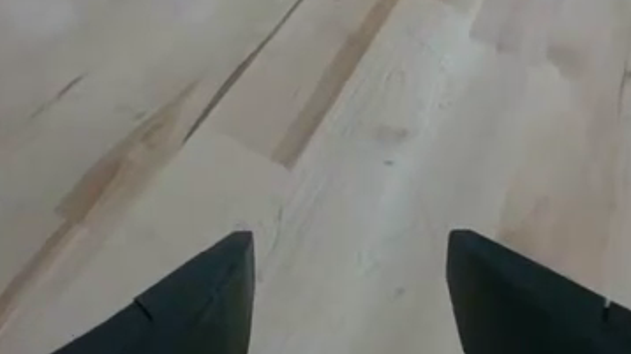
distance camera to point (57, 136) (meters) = 0.220
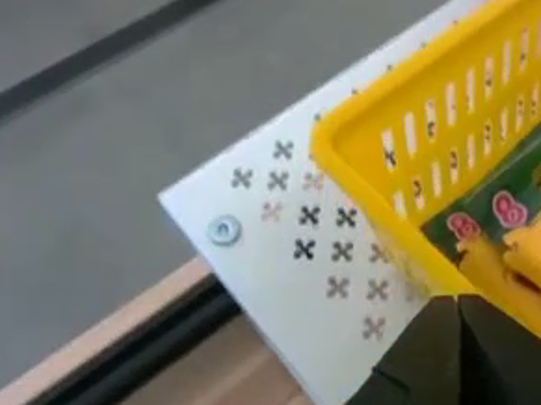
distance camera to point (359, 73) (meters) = 0.206
